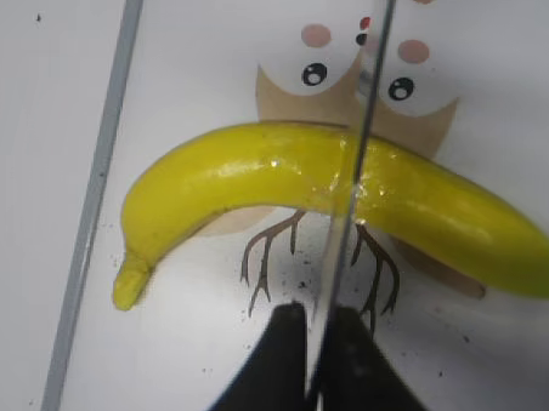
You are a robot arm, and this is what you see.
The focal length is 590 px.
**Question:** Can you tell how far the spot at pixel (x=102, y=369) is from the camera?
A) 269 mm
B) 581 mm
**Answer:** A

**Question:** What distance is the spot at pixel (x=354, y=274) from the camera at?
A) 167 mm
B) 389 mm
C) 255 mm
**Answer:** C

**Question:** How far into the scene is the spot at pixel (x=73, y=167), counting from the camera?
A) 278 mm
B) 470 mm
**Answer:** A

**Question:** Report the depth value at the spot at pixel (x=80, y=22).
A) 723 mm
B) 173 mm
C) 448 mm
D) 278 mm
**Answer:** D

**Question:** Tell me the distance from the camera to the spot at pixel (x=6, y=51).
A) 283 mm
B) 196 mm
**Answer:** A

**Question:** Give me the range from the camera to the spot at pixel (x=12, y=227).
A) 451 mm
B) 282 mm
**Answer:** B

